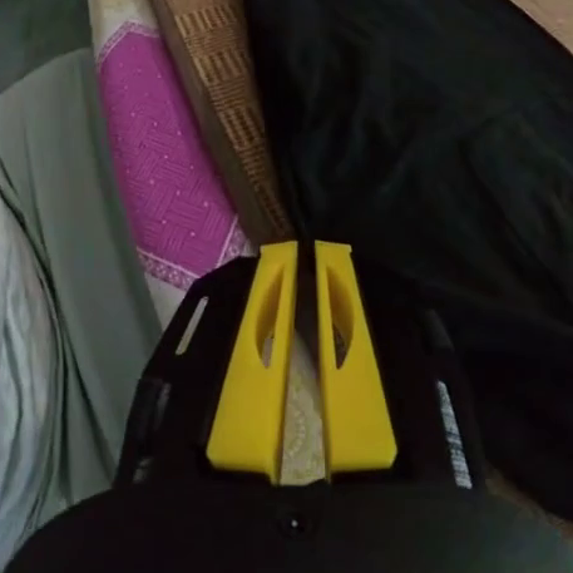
The camera is separated from point column 34, row 310 by 0.29 m.
The pink patterned mattress at column 162, row 138 has a depth from the camera of 0.24 m.
Taking depth into account, point column 19, row 164 and the pink patterned mattress at column 162, row 138 are 0.30 m apart.
Looking through the camera, point column 19, row 164 is about 0.38 m away.
The distance from the camera to point column 500, row 347 comes out to 0.18 m.
